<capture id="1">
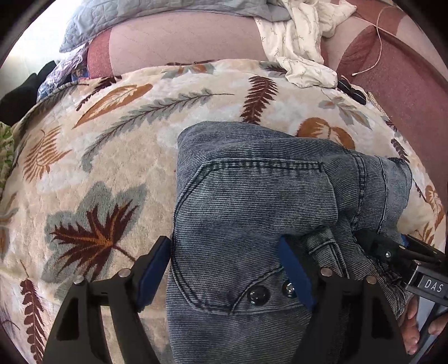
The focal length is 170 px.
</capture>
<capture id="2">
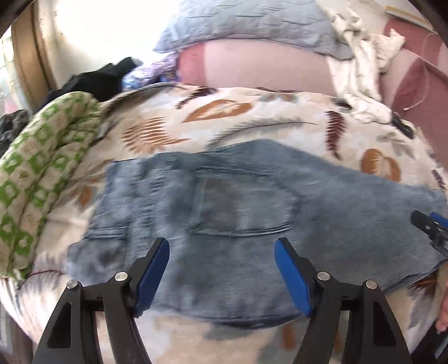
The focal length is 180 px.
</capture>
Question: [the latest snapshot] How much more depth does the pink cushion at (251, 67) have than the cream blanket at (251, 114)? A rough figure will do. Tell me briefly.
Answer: That's about 3 inches.

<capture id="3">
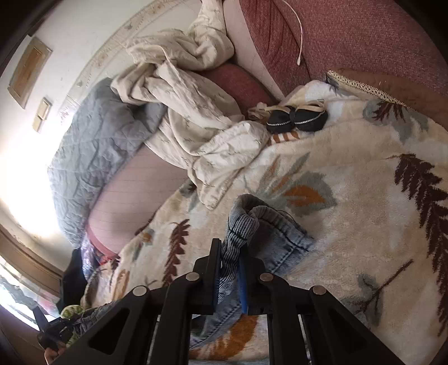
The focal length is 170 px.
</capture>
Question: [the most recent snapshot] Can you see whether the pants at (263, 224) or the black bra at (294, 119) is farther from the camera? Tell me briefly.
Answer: That's the black bra.

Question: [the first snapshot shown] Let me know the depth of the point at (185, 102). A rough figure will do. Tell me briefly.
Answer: The depth is 10 inches.

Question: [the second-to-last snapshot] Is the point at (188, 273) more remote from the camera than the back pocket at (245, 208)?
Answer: No.

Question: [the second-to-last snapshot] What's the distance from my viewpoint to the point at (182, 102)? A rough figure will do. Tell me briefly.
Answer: It's roughly 19 inches from the lens.

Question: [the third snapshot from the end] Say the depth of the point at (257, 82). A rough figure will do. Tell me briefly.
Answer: I'd say 12 inches.

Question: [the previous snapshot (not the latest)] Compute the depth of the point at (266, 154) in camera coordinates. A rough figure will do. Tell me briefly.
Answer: Approximately 10 inches.

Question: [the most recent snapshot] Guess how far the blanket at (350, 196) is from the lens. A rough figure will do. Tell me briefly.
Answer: Close to 6 inches.

